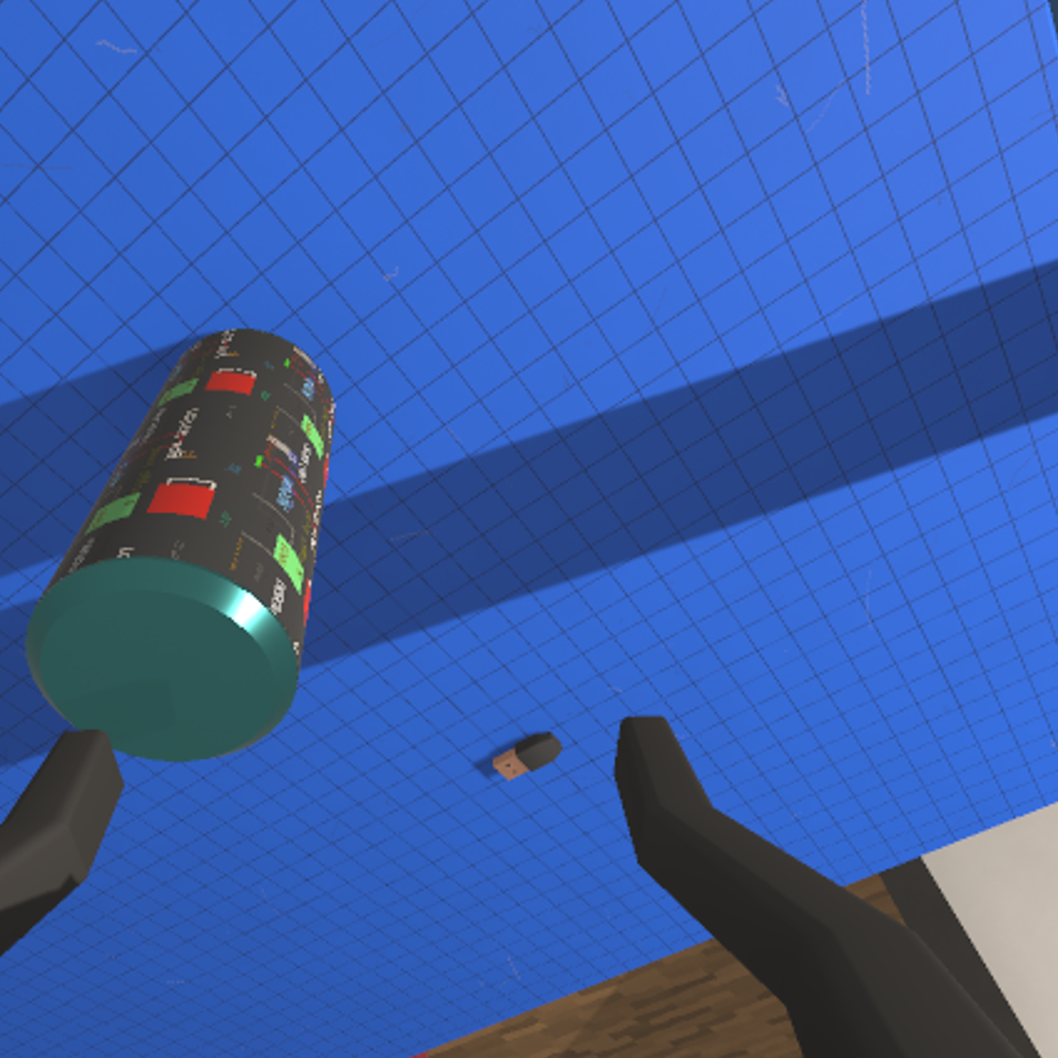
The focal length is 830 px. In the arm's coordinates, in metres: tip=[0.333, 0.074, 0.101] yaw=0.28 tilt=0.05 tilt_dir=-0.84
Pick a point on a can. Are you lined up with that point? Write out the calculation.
Can: at (195, 558)
Spot straight below the gripper: (383, 333)
Gap right in the image ≈ -0.034 m
Gap up in the image ≈ 0.002 m
Image right, in the arm's axes = (cos(yaw), sin(yaw)) = (cos(0.28), sin(0.28)) = (0.961, 0.276)
Image up, in the arm's axes = (-sin(yaw), cos(yaw)) = (-0.276, 0.961)
Move = gap right × image right + gap up × image up = -0.034 × (0.961, 0.276) + 0.002 × (-0.276, 0.961) = (-0.033, -0.007) m
New position = tip + move = (0.333, 0.074) + (-0.033, -0.007) = (0.300, 0.067) m
Distance to move = √((-0.033)² + (-0.007)²) = 0.034 m
Lined up (within 0.02 m)? 0.034 ≥ 0.02, so no
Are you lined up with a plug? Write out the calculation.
Plug: at (529, 755)
Spot straight below the gripper: (383, 333)
Gap right in the image ≈ 0.054 m
Gap up in the image ≈ -0.183 m
Image right, in the arm's axes = (cos(yaw), sin(yaw)) = (cos(0.28), sin(0.28)) = (0.961, 0.276)
Image up, in the arm's axes = (-sin(yaw), cos(yaw)) = (-0.276, 0.961)
Move = gap right × image right + gap up × image up = 0.054 × (0.961, 0.276) + (-0.183) × (-0.276, 0.961) = (0.102, -0.161) m
New position = tip + move = (0.333, 0.074) + (0.102, -0.161) = (0.435, -0.087) m
Distance to move = √(0.102² + (-0.161)²) = 0.191 m
Lined up (within 0.02 m)? 0.191 ≥ 0.02, so no
